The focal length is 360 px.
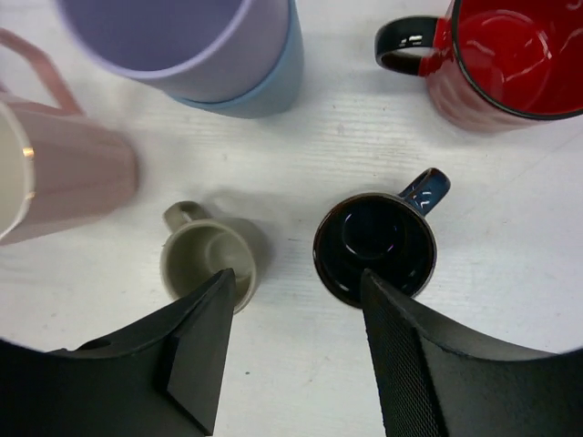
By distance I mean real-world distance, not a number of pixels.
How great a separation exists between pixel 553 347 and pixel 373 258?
0.151 meters

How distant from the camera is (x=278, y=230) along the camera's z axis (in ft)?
0.901

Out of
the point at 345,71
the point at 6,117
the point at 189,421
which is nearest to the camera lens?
the point at 189,421

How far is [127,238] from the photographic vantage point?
294mm

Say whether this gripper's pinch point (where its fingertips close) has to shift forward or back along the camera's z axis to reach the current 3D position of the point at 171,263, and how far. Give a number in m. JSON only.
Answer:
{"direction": "forward", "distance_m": 0.091}

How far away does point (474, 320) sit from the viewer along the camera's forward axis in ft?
0.865

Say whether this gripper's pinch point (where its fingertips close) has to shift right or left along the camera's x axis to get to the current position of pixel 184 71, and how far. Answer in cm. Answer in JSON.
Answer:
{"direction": "left", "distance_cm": 3.7}

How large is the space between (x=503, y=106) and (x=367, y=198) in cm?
7.7

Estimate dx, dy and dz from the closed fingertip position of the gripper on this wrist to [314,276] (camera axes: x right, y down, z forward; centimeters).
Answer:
(1.4, 2.2, 12.6)

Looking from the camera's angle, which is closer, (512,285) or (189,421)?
(189,421)

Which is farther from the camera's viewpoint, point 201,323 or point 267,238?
point 267,238

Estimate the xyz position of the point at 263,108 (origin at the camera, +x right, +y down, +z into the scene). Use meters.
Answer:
(-0.020, -0.066, 0.206)

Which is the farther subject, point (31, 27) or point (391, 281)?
point (31, 27)

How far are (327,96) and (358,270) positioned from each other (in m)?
0.125

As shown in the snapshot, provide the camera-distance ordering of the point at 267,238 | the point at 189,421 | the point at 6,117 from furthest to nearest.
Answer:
the point at 267,238, the point at 6,117, the point at 189,421

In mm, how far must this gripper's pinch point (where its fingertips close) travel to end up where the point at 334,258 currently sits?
72

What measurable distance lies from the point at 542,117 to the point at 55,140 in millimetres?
245

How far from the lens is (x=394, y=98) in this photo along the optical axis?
0.822 feet

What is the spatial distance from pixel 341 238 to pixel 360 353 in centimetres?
10.1

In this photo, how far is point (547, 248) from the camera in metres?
0.250

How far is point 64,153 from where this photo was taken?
0.194 meters

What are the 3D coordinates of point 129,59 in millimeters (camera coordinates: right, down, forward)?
(-64, -62, 134)

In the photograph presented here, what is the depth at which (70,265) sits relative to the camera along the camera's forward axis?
0.305 meters

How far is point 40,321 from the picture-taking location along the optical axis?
0.317 metres

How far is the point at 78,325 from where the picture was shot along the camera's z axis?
312 mm

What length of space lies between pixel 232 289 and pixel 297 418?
208 mm

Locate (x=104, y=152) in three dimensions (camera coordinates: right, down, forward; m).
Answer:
(-0.126, -0.046, 0.230)
